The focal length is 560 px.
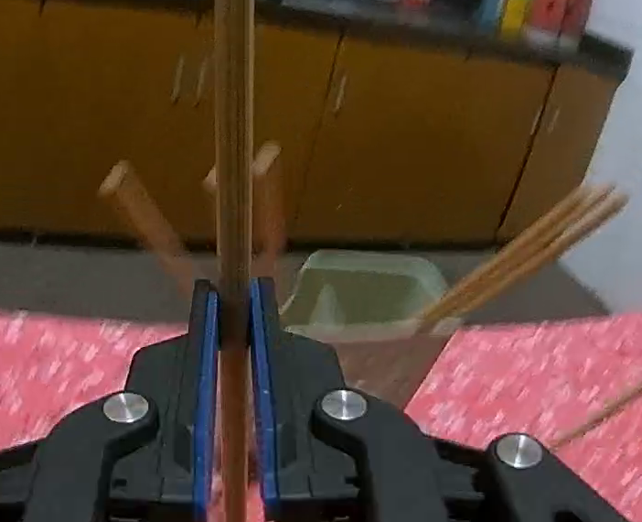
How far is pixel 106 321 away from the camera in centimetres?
132.0

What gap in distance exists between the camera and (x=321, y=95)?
1479mm

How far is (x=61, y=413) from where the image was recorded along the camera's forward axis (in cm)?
36.1

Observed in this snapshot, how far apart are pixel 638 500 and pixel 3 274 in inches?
56.81

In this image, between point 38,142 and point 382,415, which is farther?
point 38,142

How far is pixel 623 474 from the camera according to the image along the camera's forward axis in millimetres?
446

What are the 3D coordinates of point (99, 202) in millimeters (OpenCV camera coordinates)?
(-596, -147, 1437)

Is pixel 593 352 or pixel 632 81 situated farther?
pixel 632 81

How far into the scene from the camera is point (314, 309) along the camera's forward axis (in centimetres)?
37.1

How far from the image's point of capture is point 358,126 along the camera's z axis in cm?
157.7

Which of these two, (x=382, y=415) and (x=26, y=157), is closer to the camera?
(x=382, y=415)

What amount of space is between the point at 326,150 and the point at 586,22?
129.8cm

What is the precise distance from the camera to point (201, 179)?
1.503 m

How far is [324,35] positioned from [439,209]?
748mm

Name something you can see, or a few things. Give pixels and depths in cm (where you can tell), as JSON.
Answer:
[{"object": "green holder", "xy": [364, 292], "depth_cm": 36.9}, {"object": "wooden chopstick", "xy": [233, 109]}]

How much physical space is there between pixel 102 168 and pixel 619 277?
181.3cm

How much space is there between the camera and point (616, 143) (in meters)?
1.912

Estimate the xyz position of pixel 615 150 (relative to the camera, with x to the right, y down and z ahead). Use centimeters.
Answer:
(113.5, -36.1, 191.5)
